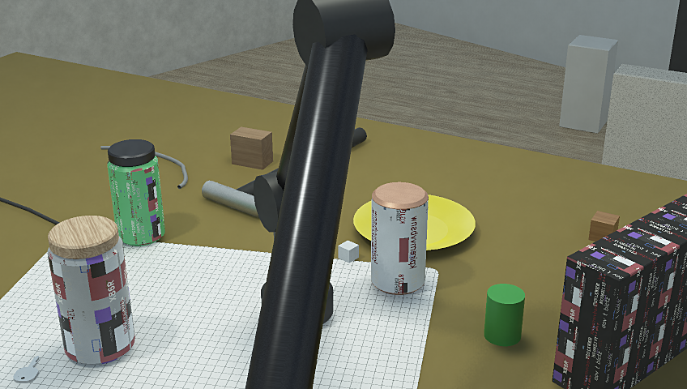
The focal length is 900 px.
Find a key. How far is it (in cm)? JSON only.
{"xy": [27, 373], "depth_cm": 93.5}
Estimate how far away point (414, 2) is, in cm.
524.1
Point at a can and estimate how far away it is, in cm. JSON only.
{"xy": [398, 237], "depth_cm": 103.2}
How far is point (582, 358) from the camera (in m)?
0.882
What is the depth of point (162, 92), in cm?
172.0
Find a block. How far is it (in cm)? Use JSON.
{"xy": [348, 251], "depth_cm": 113.2}
